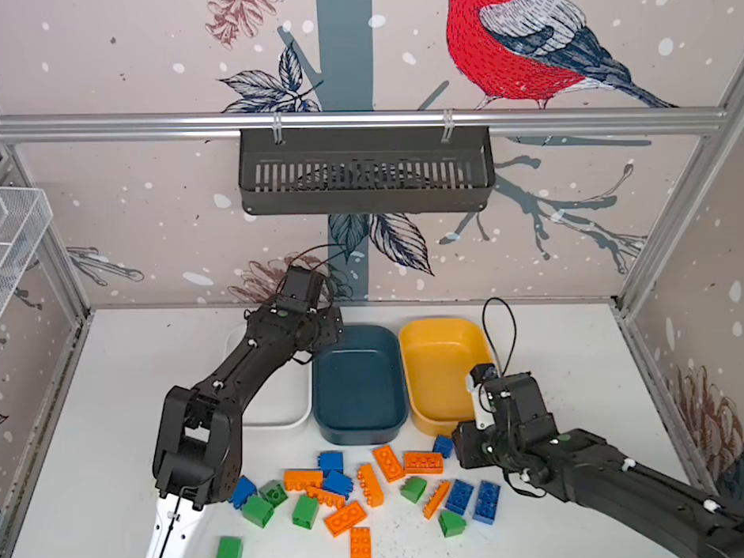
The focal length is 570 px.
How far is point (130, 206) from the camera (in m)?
1.086
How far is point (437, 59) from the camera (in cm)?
89.9
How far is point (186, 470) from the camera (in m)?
0.674
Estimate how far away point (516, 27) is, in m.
0.870
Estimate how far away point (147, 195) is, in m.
1.077
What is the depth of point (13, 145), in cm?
97.9
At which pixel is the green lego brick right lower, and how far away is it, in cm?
(451, 524), 89.7 cm
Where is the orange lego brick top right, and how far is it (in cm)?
(415, 461), 97.7 cm
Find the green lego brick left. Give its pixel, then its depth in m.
(256, 510), 0.917 m
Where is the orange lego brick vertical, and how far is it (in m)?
(368, 478), 0.956 m
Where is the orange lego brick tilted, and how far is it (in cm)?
(338, 522), 91.9 cm
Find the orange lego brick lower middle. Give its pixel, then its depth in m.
(360, 536), 0.903 m
